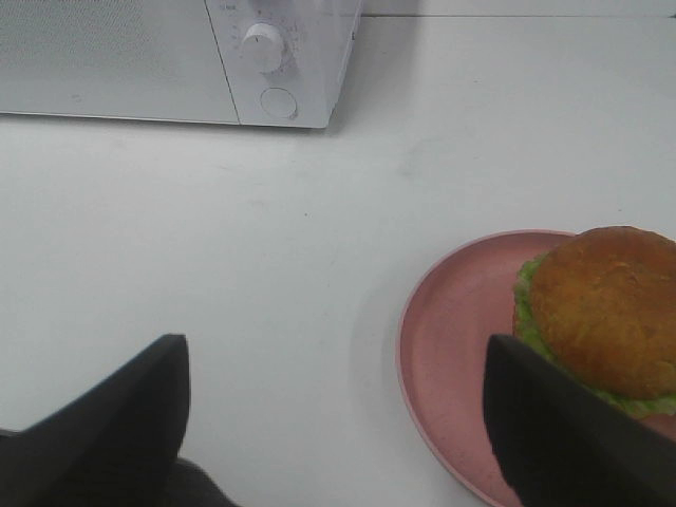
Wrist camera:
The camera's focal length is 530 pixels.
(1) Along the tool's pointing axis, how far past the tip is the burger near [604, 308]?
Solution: 14.7 cm.
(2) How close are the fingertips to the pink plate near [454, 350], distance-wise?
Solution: Roughly 27.1 cm.
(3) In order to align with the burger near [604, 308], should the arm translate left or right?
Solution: I'm going with right.
